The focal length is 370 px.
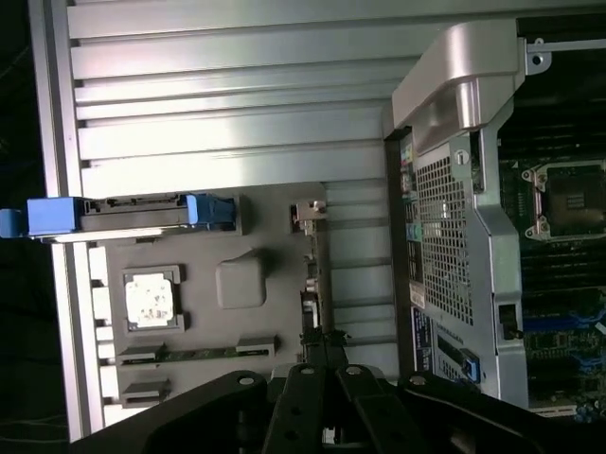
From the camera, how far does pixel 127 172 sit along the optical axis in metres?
0.369

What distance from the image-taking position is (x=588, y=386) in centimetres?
36.2

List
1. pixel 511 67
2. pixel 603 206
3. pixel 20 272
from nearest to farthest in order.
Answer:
1. pixel 511 67
2. pixel 603 206
3. pixel 20 272

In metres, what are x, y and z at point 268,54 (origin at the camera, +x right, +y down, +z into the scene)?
(-0.033, -0.175, 0.366)

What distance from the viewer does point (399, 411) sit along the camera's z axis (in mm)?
84

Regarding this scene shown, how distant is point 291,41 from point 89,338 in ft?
1.174

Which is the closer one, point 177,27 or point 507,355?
point 507,355

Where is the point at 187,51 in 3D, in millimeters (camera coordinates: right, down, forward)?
(-113, -178, 366)

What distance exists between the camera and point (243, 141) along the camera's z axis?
14.50 inches

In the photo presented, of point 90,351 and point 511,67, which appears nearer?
point 511,67

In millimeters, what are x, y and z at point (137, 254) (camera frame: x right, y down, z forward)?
(-160, 23, 363)

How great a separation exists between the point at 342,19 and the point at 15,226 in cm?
32.7

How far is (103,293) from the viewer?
370mm

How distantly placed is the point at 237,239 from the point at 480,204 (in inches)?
8.84

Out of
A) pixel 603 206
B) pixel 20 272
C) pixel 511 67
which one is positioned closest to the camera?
pixel 511 67

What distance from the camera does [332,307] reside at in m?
0.372

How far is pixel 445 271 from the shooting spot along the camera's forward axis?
10.66 inches

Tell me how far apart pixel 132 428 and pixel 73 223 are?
167mm

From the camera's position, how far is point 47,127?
1.202 feet

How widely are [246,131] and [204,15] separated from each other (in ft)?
0.401

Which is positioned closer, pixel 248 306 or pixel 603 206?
pixel 248 306

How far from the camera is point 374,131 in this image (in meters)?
0.367

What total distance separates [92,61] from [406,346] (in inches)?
16.50
